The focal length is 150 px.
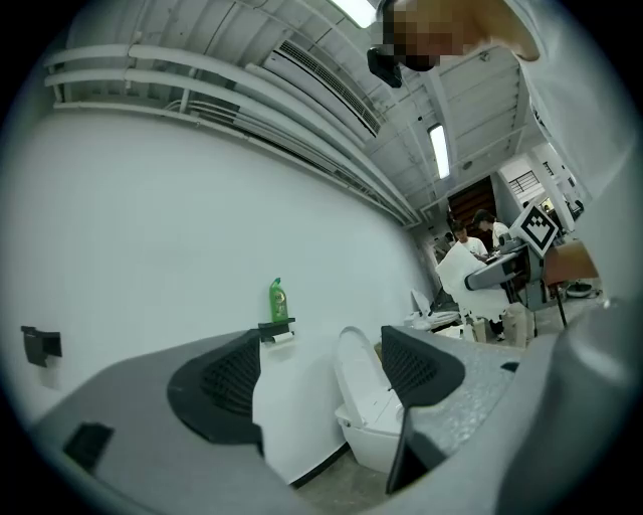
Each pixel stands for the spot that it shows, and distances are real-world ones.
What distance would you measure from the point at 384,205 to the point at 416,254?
1982 mm

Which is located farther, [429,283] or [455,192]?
[429,283]

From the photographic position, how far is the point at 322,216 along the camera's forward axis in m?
1.41

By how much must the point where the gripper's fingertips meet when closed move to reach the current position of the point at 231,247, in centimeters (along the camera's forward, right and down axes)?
(63.4, -50.3, -9.3)

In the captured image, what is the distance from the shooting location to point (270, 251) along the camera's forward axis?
2.966 feet

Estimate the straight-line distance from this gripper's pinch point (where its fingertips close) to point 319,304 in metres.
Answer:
0.94

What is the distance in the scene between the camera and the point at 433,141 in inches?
53.42

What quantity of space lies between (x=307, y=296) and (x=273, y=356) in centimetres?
41.7

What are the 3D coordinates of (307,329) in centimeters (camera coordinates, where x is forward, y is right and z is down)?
(87.0, -9.4, 45.5)

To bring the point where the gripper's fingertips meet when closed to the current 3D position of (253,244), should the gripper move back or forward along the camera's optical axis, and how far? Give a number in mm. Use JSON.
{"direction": "forward", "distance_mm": 732}

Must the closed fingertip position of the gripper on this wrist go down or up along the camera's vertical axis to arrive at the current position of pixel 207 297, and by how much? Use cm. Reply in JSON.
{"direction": "down", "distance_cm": 13.9}

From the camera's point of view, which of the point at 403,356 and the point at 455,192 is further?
the point at 455,192

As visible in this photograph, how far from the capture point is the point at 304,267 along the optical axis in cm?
104.5

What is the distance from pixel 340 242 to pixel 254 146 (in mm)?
1231

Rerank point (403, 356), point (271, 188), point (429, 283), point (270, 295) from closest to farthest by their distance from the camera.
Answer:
point (403, 356) < point (270, 295) < point (271, 188) < point (429, 283)

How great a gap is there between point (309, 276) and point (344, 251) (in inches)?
20.36

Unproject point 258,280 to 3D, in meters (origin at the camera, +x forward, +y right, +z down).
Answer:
(0.788, -0.354, 0.136)

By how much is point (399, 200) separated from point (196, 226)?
2.91 metres

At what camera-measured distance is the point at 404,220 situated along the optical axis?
341.8cm

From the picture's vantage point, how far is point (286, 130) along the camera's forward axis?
1111mm

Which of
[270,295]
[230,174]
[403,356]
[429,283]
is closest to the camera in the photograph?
[403,356]

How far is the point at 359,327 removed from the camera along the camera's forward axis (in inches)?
46.07

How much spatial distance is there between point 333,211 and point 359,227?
1.511 feet

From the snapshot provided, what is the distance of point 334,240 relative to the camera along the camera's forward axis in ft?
4.55

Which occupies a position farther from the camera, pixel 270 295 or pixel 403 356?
pixel 270 295

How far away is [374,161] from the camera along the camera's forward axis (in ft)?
6.62

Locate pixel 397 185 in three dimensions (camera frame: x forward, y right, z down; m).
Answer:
(2.594, 1.427, -1.345)
